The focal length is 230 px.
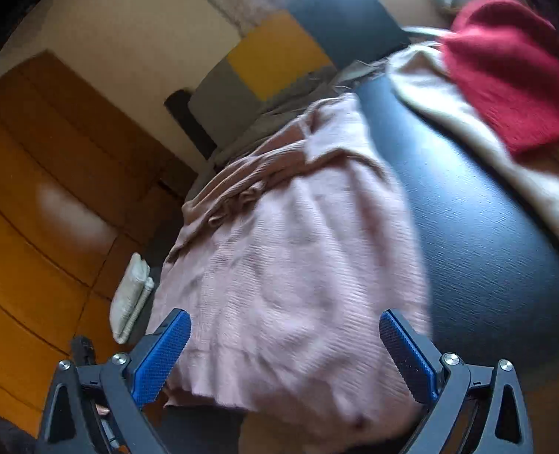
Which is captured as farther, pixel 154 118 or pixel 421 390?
pixel 154 118

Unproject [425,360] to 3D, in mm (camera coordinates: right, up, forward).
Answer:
(54, -49, 60)

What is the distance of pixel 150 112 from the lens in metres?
1.248

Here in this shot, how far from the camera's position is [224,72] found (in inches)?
35.54

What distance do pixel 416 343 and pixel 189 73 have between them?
1.510 metres

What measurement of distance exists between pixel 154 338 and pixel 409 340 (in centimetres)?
11.0

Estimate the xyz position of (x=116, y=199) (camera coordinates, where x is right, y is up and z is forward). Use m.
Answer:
(-0.939, 0.169, 1.054)

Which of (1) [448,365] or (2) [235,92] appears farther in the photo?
(2) [235,92]

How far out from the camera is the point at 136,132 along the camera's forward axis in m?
1.250

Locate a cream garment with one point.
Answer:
[507,160]

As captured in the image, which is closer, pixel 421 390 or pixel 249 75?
pixel 421 390

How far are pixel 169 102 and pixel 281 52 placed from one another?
811 millimetres

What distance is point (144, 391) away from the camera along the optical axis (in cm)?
5.3

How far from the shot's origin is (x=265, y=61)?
31.62 inches

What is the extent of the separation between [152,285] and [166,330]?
1.779ft

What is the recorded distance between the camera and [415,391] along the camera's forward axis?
0.057m

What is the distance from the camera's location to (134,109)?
120.5 centimetres

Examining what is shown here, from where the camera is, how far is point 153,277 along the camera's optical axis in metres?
0.561
